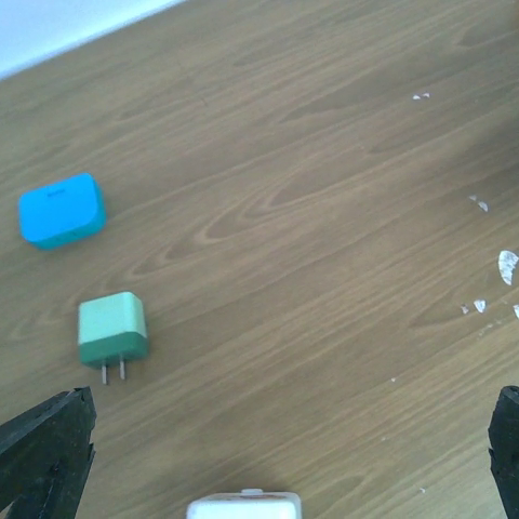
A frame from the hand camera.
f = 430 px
**Using a heat-style depth colormap where near is light and far is dark, would the white plastic cube socket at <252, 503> or the blue block at <61, 213> be the lighter patch? Answer the blue block at <61, 213> or the white plastic cube socket.**
the white plastic cube socket

**A tray lid slides in from the camera's right side. Which is hidden first: the white plastic cube socket or the green-and-mint two-pin plug?**
the white plastic cube socket

**If the blue block at <61, 213> slid into the white plastic cube socket, which way would the white plastic cube socket get knocked from the camera's view, right or left?**
right

**Suppose two copies of the green-and-mint two-pin plug slid sideways at the same speed in opposite directions. Which way, left or right, is the one that exits the photo first going?**
left

**Moving the blue block at <61, 213> the greatest distance sideways to touch a side border, which border, right or left, would it touch?**
right

